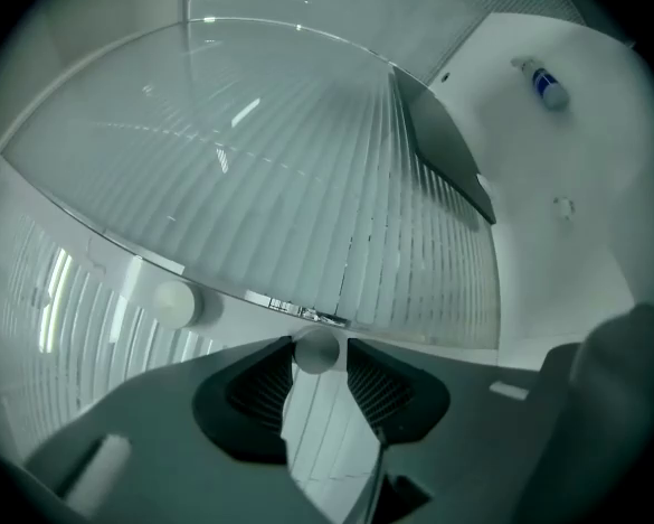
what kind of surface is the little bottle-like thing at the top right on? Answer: a smooth, pale surface
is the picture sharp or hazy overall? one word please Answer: hazy
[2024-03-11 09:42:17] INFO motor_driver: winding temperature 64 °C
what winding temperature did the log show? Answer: the log showed a winding temperature of 64 °C.
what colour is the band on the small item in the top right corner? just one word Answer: blue
Depth to the small round white knob at <316, 352>, please. Report lengths in cm. Answer: 10.8 cm.
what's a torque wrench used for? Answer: tightening bolts to a set torque
